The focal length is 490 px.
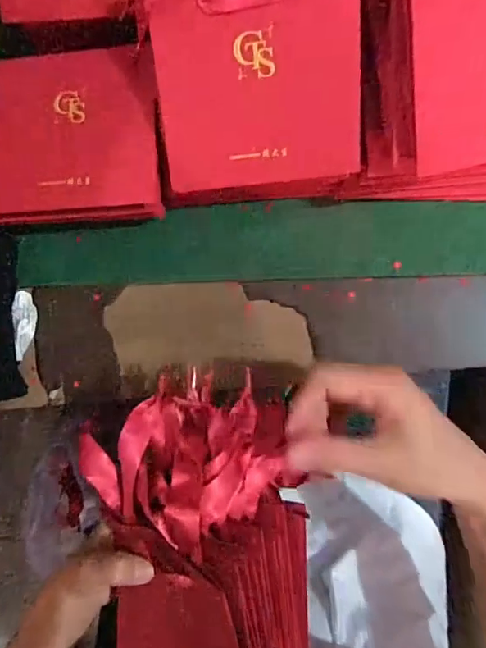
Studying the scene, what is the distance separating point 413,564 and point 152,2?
53.3 cm

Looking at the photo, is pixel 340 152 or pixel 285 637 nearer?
pixel 285 637

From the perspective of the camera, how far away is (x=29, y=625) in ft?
1.27

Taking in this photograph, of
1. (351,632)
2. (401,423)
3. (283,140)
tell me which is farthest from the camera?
(351,632)

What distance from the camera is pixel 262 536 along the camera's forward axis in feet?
1.06

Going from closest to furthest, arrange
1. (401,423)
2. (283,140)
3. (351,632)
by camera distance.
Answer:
1. (401,423)
2. (283,140)
3. (351,632)

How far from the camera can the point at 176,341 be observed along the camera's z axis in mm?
455

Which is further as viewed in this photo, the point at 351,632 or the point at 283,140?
the point at 351,632

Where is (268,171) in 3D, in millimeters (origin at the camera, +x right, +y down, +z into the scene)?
(18, -115, 372)

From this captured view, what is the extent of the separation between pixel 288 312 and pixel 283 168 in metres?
0.13

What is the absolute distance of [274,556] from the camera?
0.33 m

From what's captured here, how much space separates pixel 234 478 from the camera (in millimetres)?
312

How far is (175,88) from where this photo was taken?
1.136 feet

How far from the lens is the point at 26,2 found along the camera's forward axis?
1.209ft

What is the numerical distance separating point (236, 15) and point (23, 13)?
182 millimetres

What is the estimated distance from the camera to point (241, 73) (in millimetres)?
343

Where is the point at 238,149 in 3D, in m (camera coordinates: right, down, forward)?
(-0.005, -0.131, 0.365)

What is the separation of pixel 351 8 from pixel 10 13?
0.864ft

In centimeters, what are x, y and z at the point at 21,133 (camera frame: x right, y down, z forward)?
(-17.6, -15.2, 36.9)

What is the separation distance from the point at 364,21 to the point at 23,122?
26.1cm

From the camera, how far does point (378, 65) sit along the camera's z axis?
34.5 cm

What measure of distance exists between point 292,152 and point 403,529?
0.38 m

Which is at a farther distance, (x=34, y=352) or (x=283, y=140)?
(x=34, y=352)
